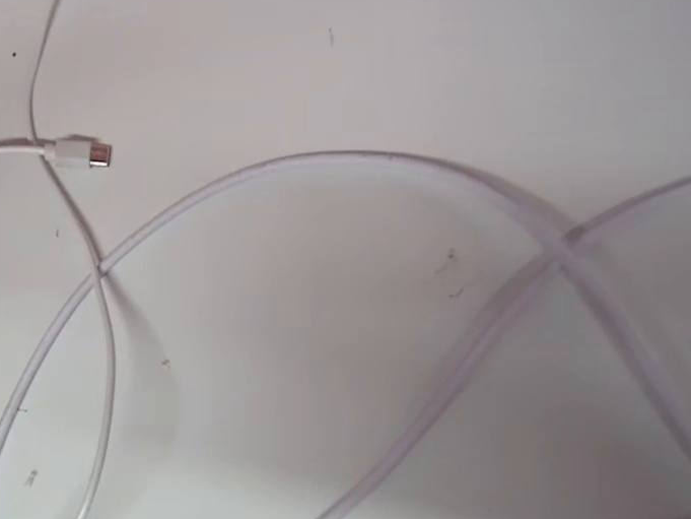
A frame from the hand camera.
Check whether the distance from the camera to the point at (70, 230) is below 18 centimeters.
Nope.
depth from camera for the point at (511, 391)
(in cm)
22.8 centimeters.
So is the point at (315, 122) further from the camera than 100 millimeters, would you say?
Yep.
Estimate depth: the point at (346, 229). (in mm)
248 millimeters.
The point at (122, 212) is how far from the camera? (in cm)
25.6 centimeters.
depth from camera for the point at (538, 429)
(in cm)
22.3 centimeters.
